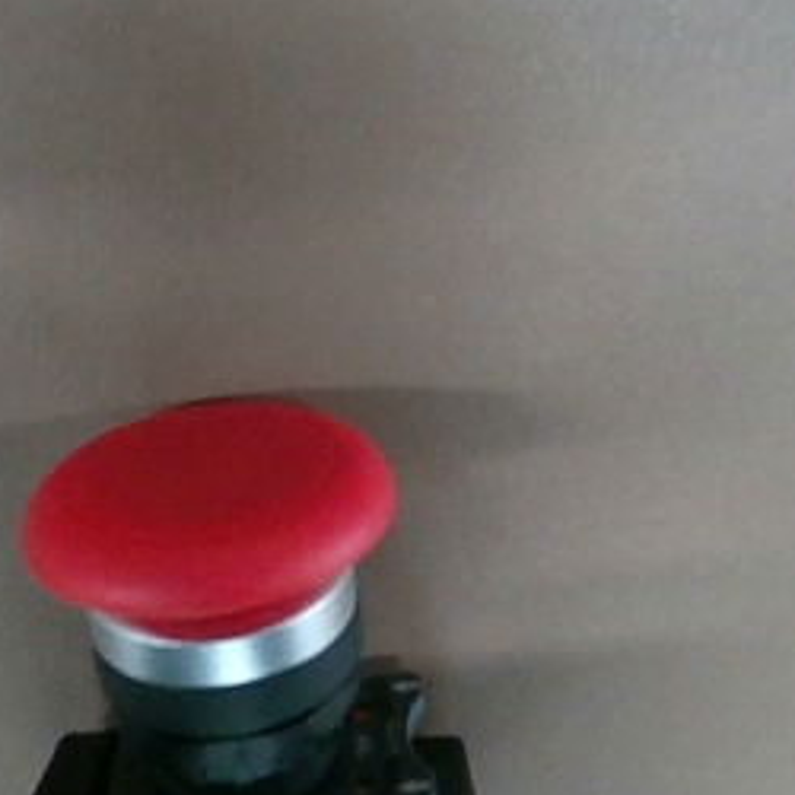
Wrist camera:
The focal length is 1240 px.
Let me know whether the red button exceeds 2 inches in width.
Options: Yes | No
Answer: No
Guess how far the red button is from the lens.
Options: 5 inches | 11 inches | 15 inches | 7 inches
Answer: 5 inches
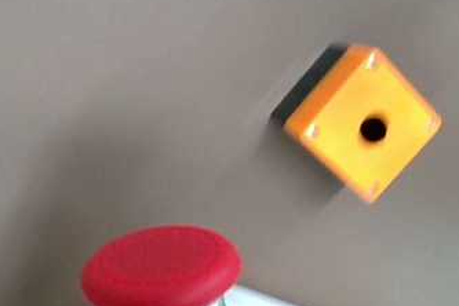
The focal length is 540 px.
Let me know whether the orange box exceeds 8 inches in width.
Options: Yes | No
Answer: No
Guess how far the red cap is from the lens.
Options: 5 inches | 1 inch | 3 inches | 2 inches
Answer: 5 inches
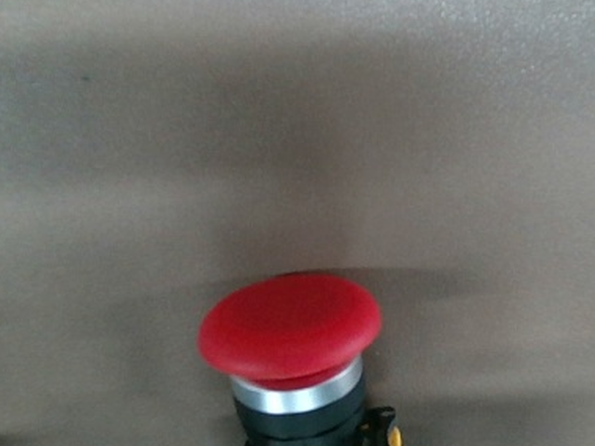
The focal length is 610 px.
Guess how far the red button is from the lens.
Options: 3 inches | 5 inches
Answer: 5 inches
